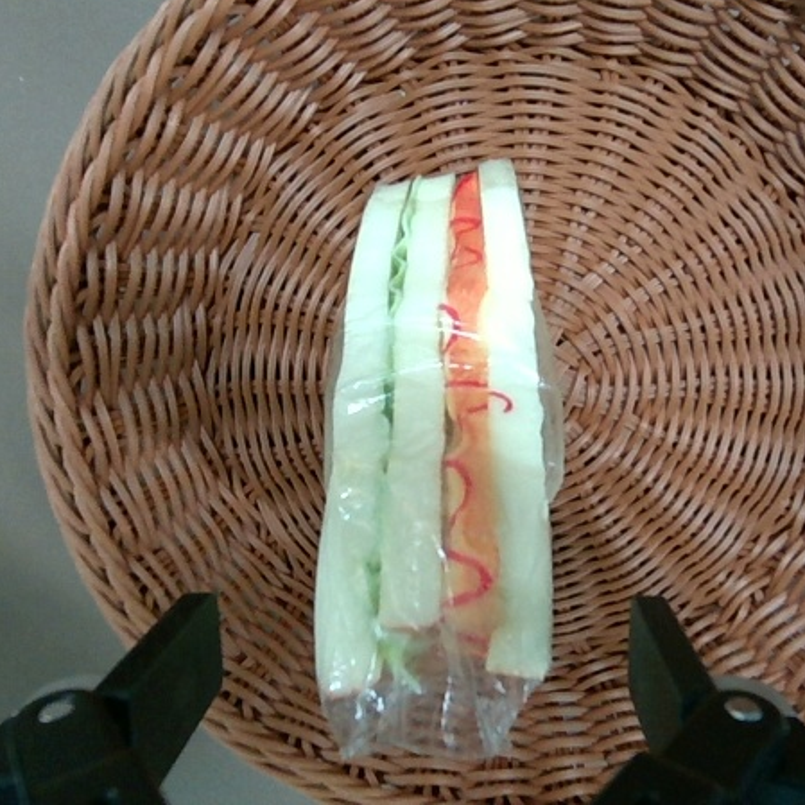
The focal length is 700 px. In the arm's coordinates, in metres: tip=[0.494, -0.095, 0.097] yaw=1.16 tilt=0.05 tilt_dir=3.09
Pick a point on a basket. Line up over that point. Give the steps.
Basket: pixel (786, 259)
Going straight down, the gripper lands at: (430, 606)
Error right in the picture ≈ 0.116 m
Error up in the picture ≈ 0.085 m
Picture right, in the arm's axes = (cos(yaw), sin(yaw)) = (cos(1.16), sin(1.16)) = (0.399, 0.917)
Picture up, in the arm's axes = (-sin(yaw), cos(yaw)) = (-0.917, 0.399)
Move = error right × picture right + error up × picture up = 0.116 × (0.399, 0.917) + 0.085 × (-0.917, 0.399) = (-0.032, 0.140) m
New position = tip + move = (0.494, -0.095) + (-0.032, 0.140) = (0.462, 0.045) m
Distance to move = √((-0.032)² + 0.140²) = 0.144 m
Lined up before the move (within 0.02 m)? 0.144 ≥ 0.02, so no
